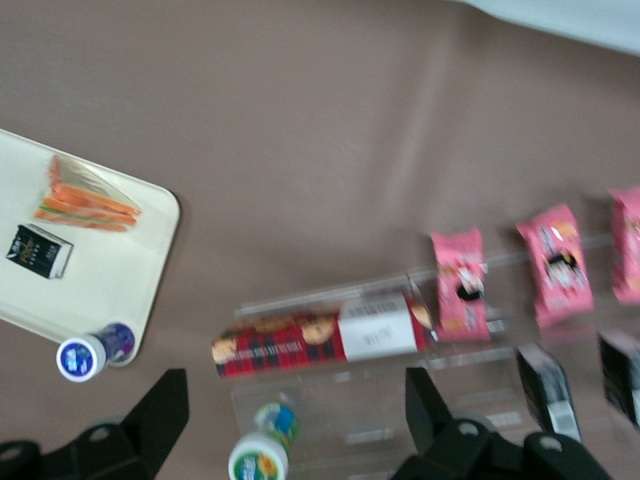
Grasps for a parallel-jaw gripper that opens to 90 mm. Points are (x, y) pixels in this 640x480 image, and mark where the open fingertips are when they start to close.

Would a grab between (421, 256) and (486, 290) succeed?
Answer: Yes

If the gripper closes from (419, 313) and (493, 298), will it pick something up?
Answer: No

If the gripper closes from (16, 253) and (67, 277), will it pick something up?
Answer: Yes

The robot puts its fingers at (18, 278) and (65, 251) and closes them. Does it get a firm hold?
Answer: No

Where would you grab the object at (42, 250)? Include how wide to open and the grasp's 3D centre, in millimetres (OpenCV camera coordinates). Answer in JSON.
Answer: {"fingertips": [[36, 276], [74, 234]], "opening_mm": 88, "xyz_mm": [-392, 22, 555]}

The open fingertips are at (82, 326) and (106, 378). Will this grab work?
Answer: Yes

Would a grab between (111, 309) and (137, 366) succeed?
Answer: No

